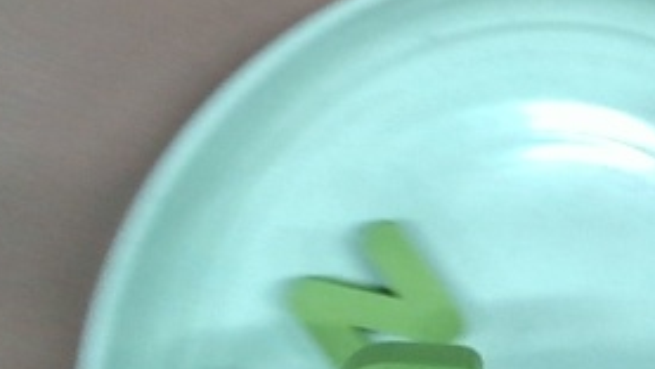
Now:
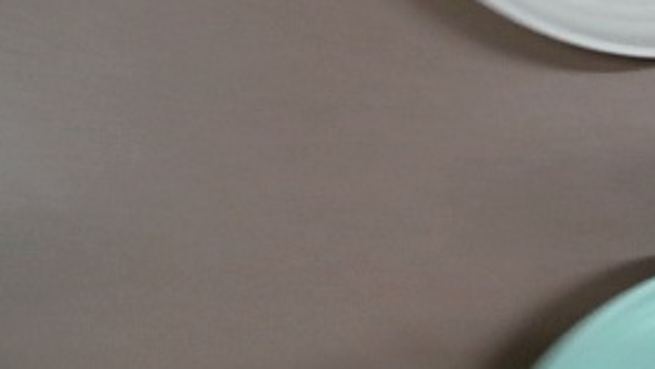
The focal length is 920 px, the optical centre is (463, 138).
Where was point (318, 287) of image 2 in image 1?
out of view
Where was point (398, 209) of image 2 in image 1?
out of view
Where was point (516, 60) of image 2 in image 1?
out of view
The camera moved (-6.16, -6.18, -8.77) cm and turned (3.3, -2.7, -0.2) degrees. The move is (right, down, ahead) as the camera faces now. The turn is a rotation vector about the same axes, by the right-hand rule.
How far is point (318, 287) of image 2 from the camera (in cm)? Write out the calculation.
Same point in image 1: out of view, so can't triangulate
Depth by eye ≈ 28.5 cm
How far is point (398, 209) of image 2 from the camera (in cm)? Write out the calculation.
Same point in image 1: out of view, so can't triangulate
Depth by eye ≈ 28.9 cm
